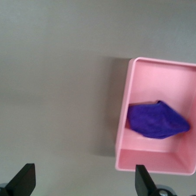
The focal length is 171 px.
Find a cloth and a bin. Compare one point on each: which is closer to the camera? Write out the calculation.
Cloth: at (157, 120), depth ≈ 52.0 cm
Bin: at (167, 156), depth ≈ 58.1 cm
Compare the depths: 52.0 < 58.1
Closer to the camera: cloth
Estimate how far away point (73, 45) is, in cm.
47.7
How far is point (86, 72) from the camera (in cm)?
50.3
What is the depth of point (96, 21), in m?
0.459
